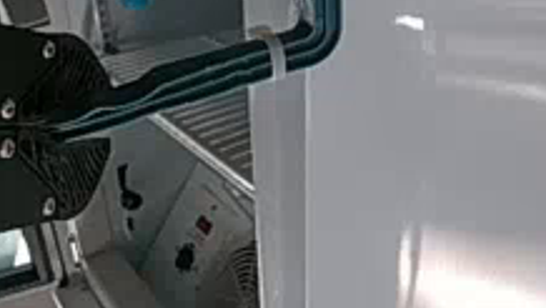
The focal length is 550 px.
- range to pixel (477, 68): 11.1 inches
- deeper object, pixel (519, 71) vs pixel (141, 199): Pixel (141, 199)
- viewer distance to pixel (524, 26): 11.7 inches
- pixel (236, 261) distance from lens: 24.0 inches
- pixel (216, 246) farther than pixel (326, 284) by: 13.9 inches
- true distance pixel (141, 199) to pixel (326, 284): 16.1 inches
